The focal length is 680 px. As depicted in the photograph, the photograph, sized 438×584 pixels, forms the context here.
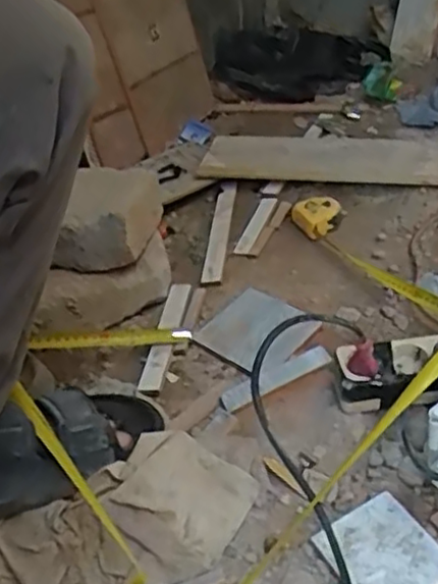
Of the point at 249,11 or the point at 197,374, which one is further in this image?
the point at 249,11

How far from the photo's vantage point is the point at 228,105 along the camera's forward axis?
4.588 feet

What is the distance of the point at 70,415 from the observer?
64.3 centimetres

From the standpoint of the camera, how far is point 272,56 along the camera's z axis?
148.2 centimetres

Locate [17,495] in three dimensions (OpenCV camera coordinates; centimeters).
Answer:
(-17.3, 17.5, 61.6)

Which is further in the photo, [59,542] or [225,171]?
[225,171]

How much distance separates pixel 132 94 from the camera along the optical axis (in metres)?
1.197

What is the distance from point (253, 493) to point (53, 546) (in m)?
0.174

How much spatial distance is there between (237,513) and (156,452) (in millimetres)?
89

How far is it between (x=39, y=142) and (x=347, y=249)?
23.62 inches

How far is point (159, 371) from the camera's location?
770 millimetres

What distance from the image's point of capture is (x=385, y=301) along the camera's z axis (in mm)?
831

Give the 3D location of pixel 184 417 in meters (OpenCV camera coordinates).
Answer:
(-0.035, 0.129, 0.723)

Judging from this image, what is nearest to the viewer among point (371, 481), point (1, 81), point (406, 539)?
point (1, 81)

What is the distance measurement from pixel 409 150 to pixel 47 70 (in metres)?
0.852

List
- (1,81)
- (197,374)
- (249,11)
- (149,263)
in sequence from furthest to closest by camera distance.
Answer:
(249,11) → (149,263) → (197,374) → (1,81)

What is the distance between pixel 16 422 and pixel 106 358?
20.5 cm

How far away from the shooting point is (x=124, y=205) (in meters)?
0.796

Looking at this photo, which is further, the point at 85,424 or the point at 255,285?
the point at 255,285

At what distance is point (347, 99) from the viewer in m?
1.366

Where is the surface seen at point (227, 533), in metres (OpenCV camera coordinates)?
(0.008, 0.205, 0.600)

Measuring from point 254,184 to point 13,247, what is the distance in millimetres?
665

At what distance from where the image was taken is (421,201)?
101.7 cm
